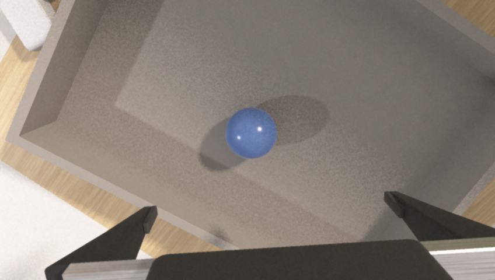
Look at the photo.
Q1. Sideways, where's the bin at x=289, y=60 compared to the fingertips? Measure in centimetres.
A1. Right 2.6cm

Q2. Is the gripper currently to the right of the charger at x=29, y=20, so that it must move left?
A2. Yes

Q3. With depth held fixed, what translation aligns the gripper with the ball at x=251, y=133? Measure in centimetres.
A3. Left 0.6cm, up 0.7cm

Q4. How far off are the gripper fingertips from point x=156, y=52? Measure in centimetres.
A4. 16.8cm

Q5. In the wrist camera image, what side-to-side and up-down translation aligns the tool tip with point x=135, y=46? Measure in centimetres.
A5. Left 9.4cm, up 6.6cm

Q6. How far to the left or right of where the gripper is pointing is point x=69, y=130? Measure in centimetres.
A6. Left 15.4cm

